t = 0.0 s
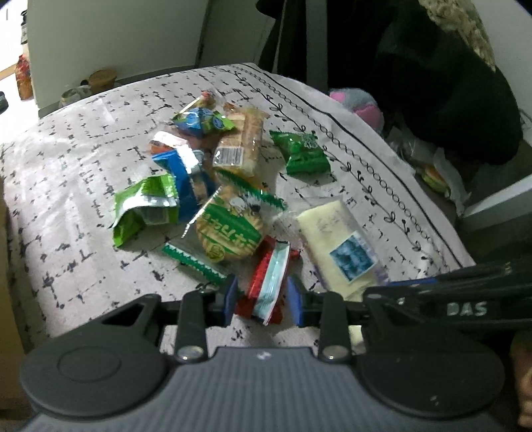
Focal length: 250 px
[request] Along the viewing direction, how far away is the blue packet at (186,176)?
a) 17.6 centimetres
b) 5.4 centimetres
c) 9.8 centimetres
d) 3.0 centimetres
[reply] a
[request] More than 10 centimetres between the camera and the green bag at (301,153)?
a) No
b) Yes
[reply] b
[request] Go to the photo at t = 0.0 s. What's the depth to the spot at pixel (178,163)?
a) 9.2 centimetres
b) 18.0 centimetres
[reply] b
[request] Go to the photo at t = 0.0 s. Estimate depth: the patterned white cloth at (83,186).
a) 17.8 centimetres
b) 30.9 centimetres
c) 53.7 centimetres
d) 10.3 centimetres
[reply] a
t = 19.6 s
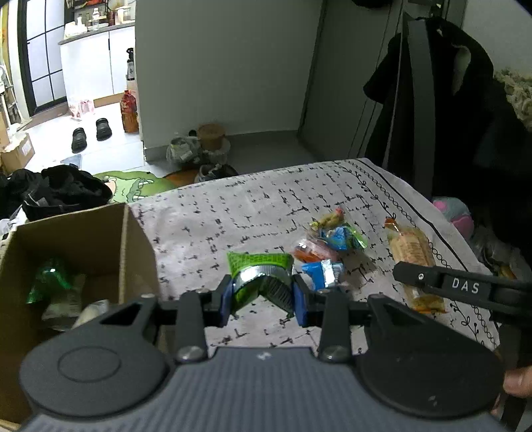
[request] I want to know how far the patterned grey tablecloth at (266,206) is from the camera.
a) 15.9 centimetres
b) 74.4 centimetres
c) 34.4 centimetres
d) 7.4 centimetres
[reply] c
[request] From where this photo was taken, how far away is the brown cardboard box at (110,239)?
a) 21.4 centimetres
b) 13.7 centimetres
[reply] a
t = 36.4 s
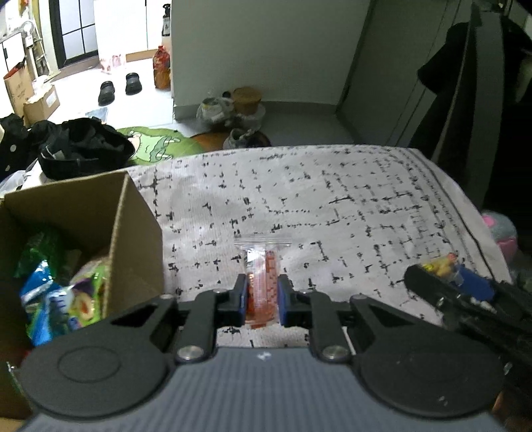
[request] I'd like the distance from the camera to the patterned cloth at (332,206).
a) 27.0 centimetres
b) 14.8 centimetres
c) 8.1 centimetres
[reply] a
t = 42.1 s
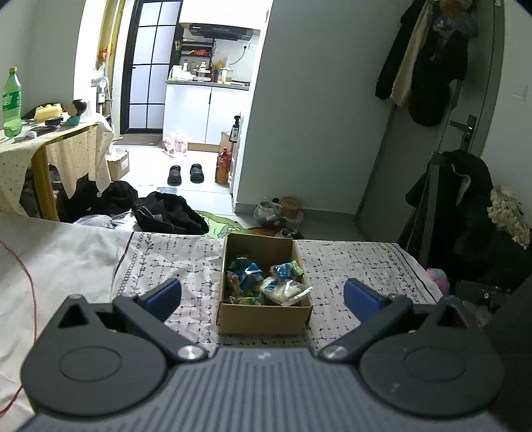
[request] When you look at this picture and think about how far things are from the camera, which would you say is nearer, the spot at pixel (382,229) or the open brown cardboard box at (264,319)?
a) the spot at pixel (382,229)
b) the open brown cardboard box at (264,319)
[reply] b
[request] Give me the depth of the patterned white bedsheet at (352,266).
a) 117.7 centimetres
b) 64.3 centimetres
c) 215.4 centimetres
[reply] b
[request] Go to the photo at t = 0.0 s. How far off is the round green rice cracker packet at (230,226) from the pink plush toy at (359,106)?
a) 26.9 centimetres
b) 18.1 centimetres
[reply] a
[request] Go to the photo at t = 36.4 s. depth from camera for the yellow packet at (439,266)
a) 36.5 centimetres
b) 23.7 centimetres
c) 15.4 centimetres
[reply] c
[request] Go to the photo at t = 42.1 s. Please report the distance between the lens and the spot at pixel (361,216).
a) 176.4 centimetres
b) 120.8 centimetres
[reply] a
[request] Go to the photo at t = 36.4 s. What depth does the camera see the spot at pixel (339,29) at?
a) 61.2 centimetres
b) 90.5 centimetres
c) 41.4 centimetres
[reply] b
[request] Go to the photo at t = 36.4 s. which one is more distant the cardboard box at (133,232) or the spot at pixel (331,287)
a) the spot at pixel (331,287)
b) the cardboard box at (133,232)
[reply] a
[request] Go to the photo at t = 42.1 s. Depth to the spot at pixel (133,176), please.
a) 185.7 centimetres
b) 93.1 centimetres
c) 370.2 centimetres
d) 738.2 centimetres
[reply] a
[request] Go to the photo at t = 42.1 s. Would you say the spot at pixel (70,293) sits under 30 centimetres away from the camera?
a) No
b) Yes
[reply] a
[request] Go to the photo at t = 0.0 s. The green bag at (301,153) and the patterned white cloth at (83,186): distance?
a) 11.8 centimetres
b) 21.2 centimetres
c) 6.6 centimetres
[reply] b
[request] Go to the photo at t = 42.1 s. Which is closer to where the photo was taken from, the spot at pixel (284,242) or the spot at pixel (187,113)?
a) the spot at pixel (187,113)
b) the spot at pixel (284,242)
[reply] b
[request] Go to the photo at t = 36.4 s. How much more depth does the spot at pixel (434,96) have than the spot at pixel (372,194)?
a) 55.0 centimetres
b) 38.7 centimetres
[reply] b
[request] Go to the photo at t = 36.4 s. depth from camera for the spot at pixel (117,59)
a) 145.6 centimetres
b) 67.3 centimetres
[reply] a
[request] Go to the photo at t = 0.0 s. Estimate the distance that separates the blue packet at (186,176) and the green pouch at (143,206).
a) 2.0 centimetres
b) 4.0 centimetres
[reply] b
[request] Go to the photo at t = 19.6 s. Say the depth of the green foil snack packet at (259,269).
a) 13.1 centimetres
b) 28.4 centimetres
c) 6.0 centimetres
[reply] a
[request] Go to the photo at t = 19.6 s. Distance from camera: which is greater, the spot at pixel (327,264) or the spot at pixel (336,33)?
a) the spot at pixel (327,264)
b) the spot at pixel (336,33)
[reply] b
